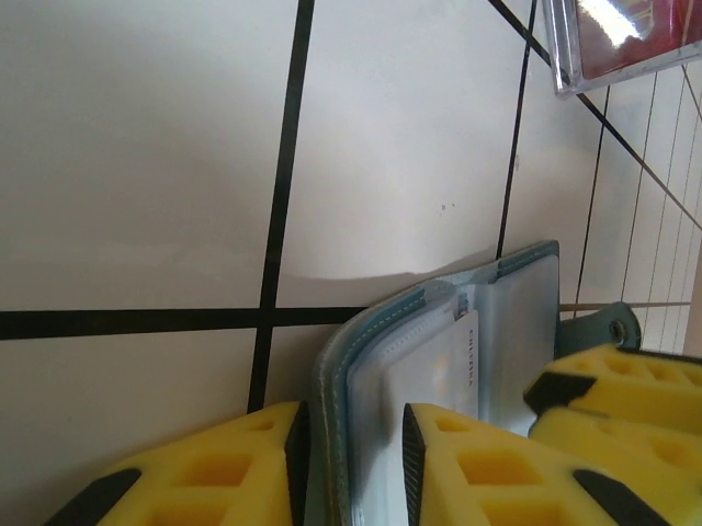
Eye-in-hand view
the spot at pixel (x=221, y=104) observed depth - 7.6 cm
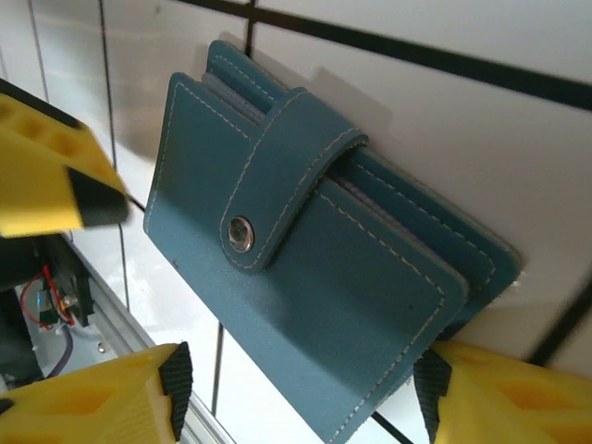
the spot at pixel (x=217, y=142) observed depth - 10.3 cm
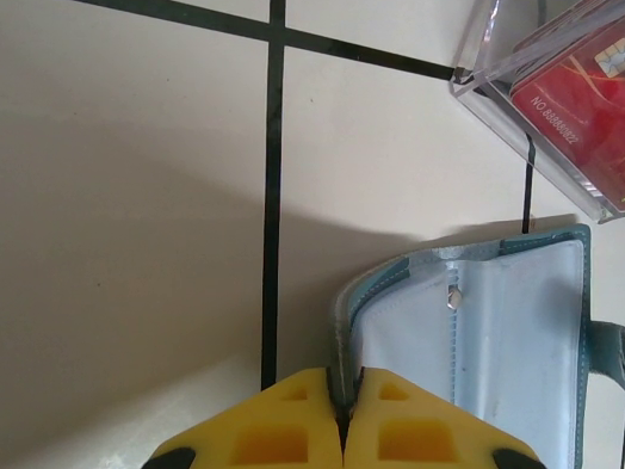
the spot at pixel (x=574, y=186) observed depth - 17.6 cm
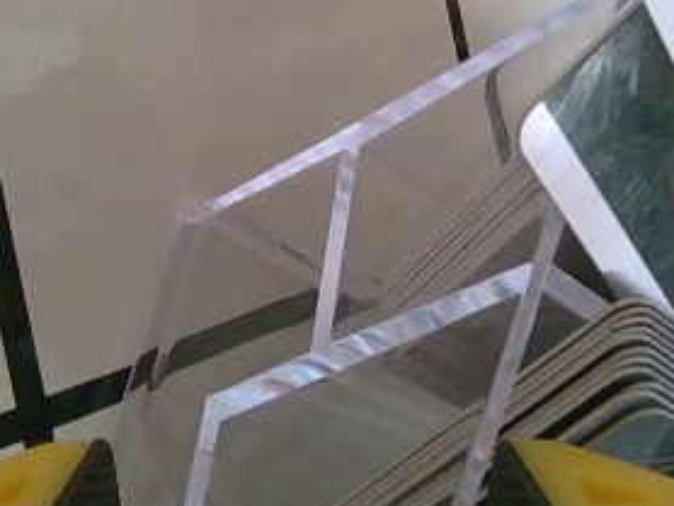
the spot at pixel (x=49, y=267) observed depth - 11.8 cm
